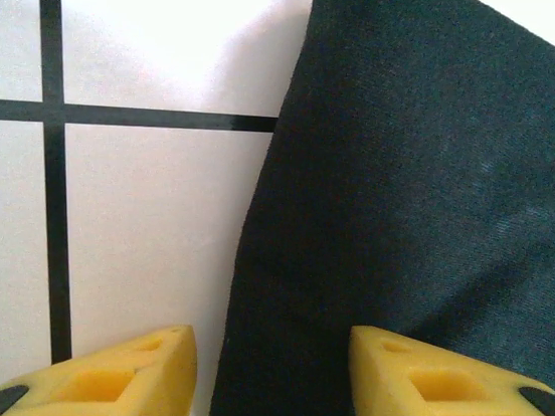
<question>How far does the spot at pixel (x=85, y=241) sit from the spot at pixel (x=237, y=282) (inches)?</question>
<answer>around 1.4 inches</answer>
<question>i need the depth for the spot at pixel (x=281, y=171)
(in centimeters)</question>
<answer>around 9.4 centimeters</answer>
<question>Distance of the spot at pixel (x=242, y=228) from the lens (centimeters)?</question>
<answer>around 9.7 centimeters</answer>
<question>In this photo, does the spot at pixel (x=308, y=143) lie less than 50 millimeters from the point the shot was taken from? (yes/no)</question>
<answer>no</answer>
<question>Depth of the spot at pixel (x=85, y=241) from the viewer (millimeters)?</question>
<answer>around 84 millimeters</answer>
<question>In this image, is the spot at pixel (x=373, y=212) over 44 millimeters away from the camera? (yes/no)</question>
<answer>yes</answer>
